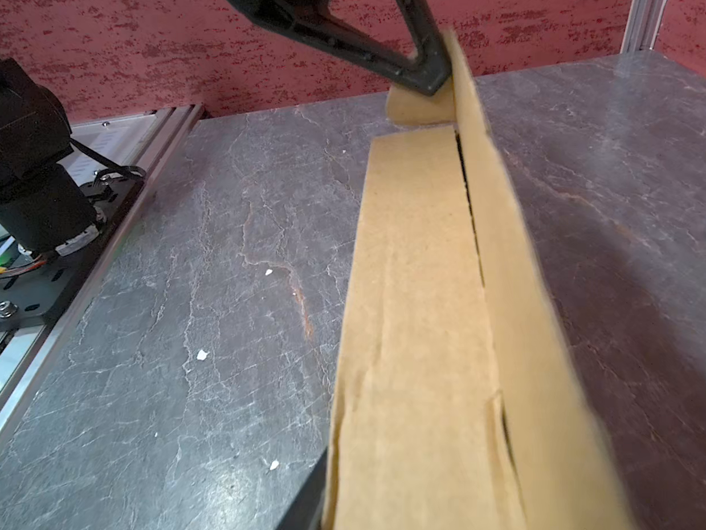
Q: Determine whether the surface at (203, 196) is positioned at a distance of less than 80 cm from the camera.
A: Yes.
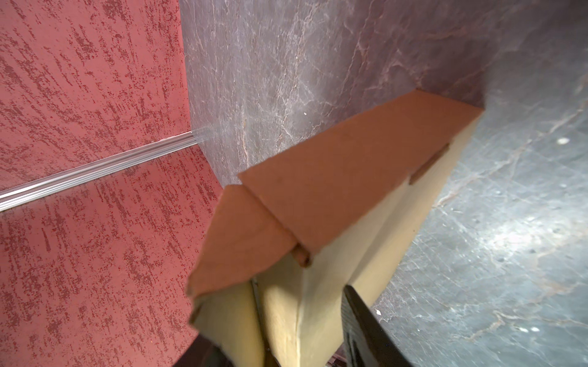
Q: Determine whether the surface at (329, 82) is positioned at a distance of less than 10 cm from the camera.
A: No.
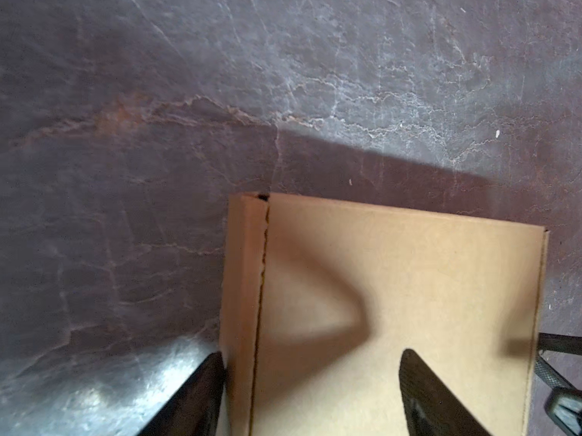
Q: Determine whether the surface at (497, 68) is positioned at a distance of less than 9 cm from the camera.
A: No.
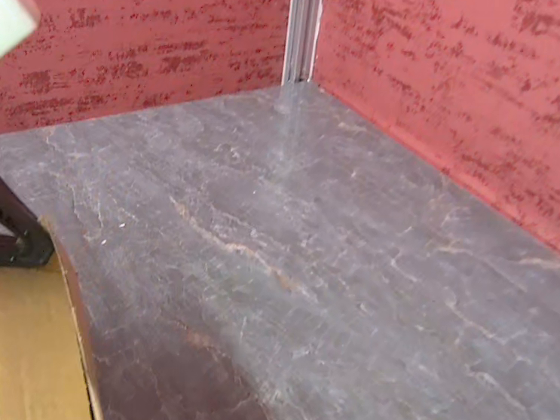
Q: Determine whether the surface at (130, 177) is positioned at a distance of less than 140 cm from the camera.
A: Yes.
